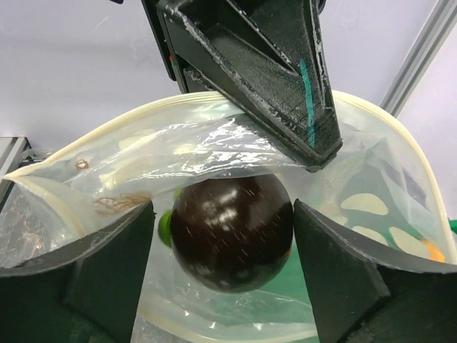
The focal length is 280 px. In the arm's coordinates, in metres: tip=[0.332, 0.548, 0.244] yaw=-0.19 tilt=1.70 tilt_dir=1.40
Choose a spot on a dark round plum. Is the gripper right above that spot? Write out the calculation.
Dark round plum: pixel (232, 224)
Where the gripper would land: (223, 211)
Error right in the picture ≈ 0.001 m
Error up in the picture ≈ -0.023 m
Picture right, in the arm's axes = (cos(yaw), sin(yaw)) = (cos(-0.19), sin(-0.19)) = (0.982, -0.189)
Picture up, in the arm's axes = (-sin(yaw), cos(yaw)) = (0.189, 0.982)
Move = error right × picture right + error up × picture up = 0.001 × (0.982, -0.189) + (-0.023) × (0.189, 0.982) = (-0.003, -0.023) m
Goal = tip + move = (0.332, 0.548) + (-0.003, -0.023) = (0.329, 0.525) m
Distance to move = √((-0.003)² + (-0.023)²) = 0.023 m
Lined up (within 0.02 m)? 0.023 ≥ 0.02, so no
